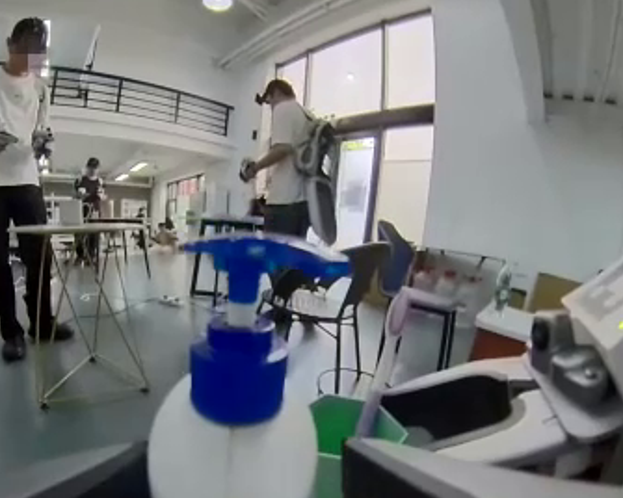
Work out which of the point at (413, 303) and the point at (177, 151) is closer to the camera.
The point at (413, 303).
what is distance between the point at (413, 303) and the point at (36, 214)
Around 1.92 m.
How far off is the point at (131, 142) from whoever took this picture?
Around 4.58 m.
